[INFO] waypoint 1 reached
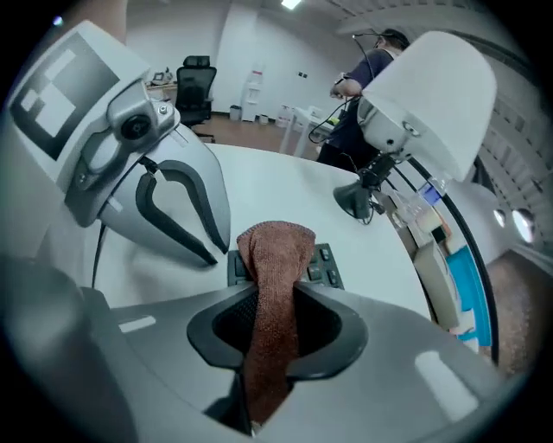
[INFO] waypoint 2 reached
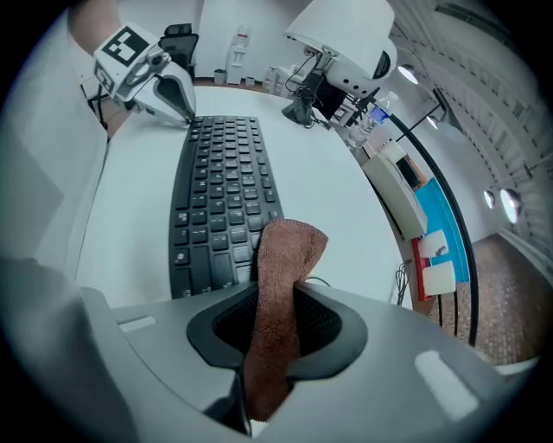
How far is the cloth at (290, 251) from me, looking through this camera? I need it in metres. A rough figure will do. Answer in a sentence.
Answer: The cloth at (290, 251) appears at a camera distance of 0.11 m.
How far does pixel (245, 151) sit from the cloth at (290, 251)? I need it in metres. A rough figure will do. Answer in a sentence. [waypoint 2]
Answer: As the crow flies, the cloth at (290, 251) to pixel (245, 151) is 0.15 m.
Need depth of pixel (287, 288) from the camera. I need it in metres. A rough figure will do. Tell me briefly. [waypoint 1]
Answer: The z-distance from the camera to pixel (287, 288) is 0.10 m.
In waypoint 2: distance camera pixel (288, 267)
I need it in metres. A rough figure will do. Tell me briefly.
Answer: Pixel (288, 267) is at a depth of 0.10 m.
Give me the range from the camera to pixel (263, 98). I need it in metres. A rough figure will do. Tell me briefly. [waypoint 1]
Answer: By my estimate, pixel (263, 98) is 2.36 m from the camera.
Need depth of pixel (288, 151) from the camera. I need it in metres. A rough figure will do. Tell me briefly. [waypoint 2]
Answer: By my estimate, pixel (288, 151) is 0.24 m from the camera.
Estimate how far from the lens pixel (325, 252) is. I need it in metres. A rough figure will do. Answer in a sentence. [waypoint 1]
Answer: From where the picture was taken, pixel (325, 252) is about 0.15 m away.
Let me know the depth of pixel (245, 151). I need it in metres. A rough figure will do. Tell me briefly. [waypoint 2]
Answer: Pixel (245, 151) appears at a camera distance of 0.17 m.
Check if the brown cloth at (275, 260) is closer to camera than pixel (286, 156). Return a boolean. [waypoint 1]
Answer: true
